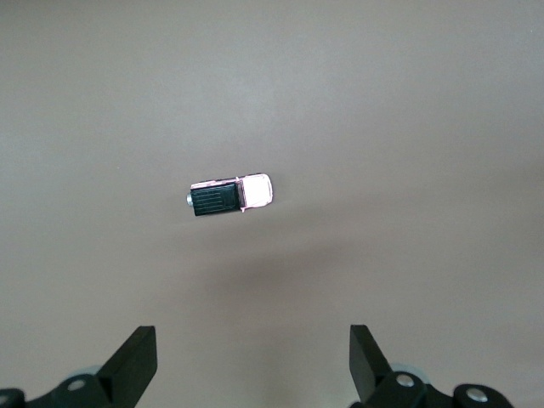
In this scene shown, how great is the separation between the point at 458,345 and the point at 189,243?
1.698ft

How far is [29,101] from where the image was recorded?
505mm

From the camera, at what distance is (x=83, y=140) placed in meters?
0.518

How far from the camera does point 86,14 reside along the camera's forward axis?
48.5 cm

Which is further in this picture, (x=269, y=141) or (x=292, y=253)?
(x=292, y=253)

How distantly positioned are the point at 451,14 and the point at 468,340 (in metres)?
0.550

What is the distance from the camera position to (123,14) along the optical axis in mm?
486

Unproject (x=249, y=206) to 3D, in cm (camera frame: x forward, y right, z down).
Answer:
(51.9, -4.0, -0.2)

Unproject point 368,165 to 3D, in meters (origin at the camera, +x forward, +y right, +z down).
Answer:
(0.534, 0.152, -0.069)

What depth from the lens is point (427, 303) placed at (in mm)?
580

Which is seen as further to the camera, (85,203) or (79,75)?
(85,203)

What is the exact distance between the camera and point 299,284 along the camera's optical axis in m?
0.569

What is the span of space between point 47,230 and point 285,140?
42.1cm

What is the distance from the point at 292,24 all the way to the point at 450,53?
24.9 centimetres

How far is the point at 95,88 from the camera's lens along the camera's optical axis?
50.4 centimetres

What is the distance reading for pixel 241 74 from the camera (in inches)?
19.88
